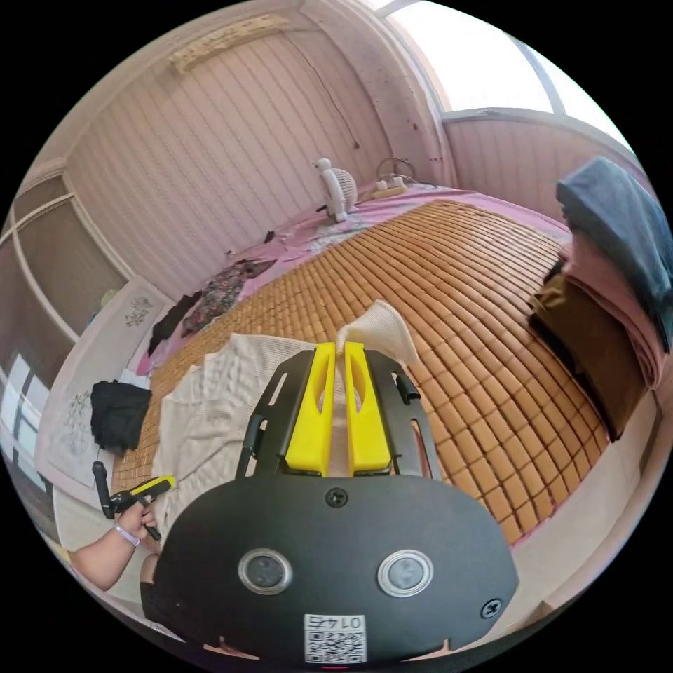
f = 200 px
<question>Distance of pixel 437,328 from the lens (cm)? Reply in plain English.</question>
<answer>29.0 cm or so.</answer>
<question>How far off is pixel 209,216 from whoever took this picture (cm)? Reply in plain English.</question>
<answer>About 127.2 cm.</answer>
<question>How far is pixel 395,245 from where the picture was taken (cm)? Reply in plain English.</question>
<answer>It's about 48.5 cm away.</answer>
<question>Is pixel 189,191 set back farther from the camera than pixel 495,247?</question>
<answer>yes</answer>
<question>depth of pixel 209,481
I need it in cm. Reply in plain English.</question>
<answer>That's 26.7 cm.</answer>
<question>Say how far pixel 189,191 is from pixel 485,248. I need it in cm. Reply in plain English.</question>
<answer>My estimate is 200.9 cm.</answer>
